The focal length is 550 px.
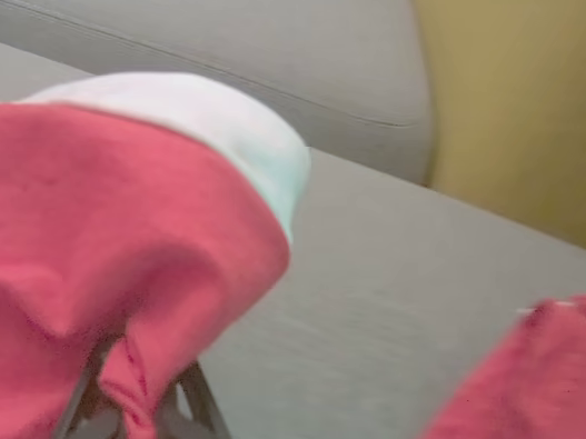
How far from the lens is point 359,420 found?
0.189m

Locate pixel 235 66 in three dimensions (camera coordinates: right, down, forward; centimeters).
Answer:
(-5.3, -13.5, 51.4)

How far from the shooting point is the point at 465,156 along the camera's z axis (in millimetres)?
552

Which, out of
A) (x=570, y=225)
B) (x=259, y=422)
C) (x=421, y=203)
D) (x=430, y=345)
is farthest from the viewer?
(x=570, y=225)

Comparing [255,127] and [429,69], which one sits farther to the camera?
[429,69]

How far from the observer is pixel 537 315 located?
0.668 ft

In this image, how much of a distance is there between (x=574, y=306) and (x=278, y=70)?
373mm

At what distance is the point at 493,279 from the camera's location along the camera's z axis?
0.303 metres

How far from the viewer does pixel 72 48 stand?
486mm

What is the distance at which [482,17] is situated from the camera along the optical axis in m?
0.639

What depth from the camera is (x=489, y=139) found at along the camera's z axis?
0.529m

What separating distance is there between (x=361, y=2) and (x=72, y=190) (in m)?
0.689

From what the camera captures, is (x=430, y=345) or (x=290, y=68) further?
(x=290, y=68)

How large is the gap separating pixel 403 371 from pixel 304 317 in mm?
41

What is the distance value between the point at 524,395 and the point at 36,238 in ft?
0.501

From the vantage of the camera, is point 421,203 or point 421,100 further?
point 421,100

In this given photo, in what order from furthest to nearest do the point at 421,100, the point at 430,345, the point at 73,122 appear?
the point at 421,100, the point at 430,345, the point at 73,122

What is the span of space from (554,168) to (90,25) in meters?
0.395

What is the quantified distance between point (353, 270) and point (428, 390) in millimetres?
65

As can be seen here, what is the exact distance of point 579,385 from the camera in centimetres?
18.7

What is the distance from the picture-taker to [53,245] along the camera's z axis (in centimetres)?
9.9

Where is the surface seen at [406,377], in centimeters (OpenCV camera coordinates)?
(4.1, 5.9, 21.5)

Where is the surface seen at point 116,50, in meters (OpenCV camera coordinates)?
(-0.155, -0.152, 0.492)
